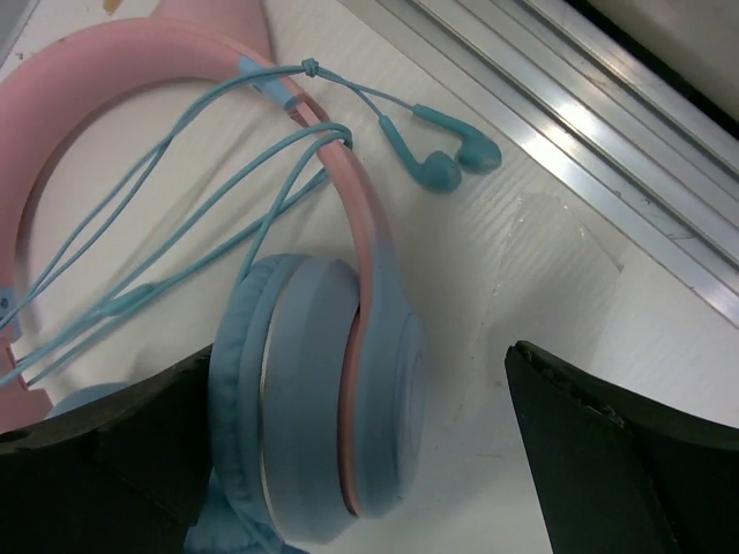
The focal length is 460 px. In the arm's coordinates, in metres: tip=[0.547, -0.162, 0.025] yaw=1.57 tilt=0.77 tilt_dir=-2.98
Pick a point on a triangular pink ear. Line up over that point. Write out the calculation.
Triangular pink ear: pixel (239, 20)
Spot straight below the gripper: (369, 351)
Gap right in the image ≈ -0.055 m
Gap up in the image ≈ 0.123 m
Image right, in the arm's axes = (cos(yaw), sin(yaw)) = (cos(1.57), sin(1.57)) = (0.001, 1.000)
Image up, in the arm's axes = (-sin(yaw), cos(yaw)) = (-1.000, 0.001)
Move = gap right × image right + gap up × image up = -0.055 × (0.001, 1.000) + 0.123 × (-1.000, 0.001) = (-0.123, -0.055) m
New position = tip + move = (0.547, -0.162) + (-0.123, -0.055) = (0.424, -0.217) m
Length of the move = √((-0.123)² + (-0.055)²) = 0.135 m
Lined up before the move (within 0.02 m)? 0.135 ≥ 0.02, so no
